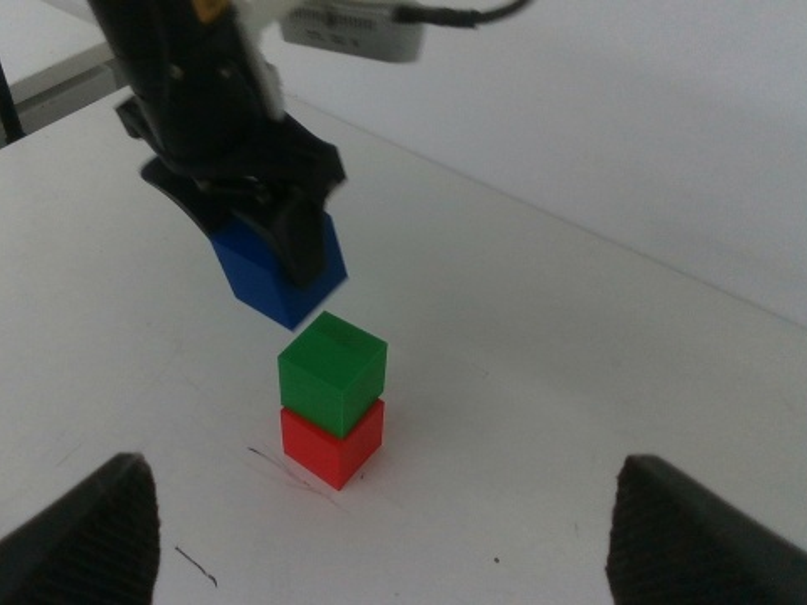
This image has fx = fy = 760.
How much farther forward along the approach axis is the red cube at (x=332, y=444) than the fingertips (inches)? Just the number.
12.6
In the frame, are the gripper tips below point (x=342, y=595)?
no
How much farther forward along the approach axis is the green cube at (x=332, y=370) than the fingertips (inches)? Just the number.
12.1
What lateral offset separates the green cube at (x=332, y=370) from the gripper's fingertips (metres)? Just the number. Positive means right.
-0.015
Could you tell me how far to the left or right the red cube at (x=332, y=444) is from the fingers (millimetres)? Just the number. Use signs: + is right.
-16
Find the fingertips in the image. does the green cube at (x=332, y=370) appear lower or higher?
higher
